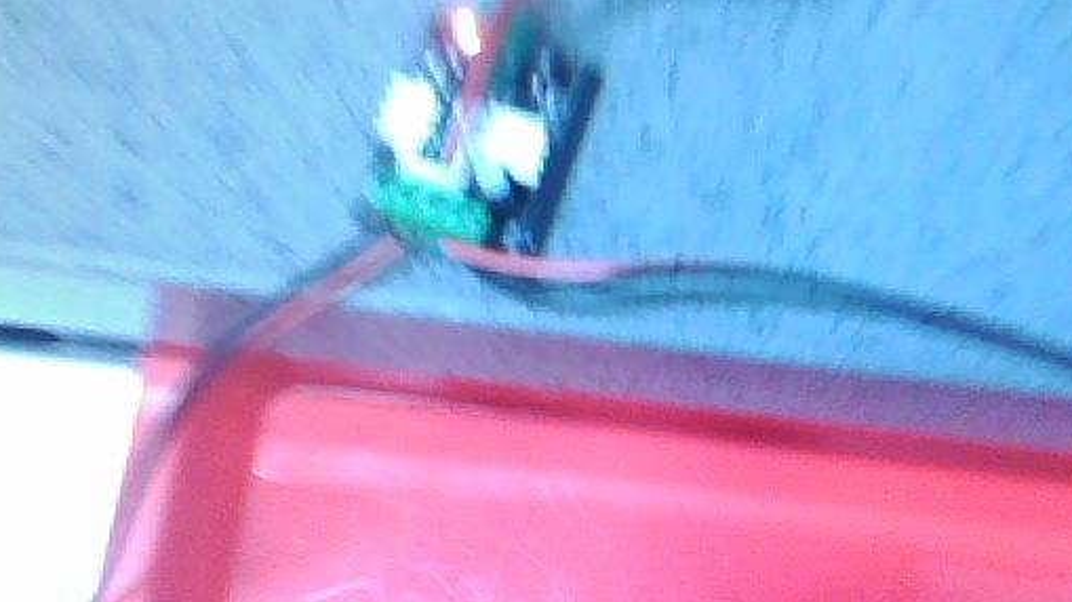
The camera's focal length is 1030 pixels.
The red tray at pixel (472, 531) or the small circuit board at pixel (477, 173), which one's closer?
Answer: the small circuit board
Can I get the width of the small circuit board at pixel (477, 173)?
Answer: 3.8 cm
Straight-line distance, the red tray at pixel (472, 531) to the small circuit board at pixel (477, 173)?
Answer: 11.9 cm
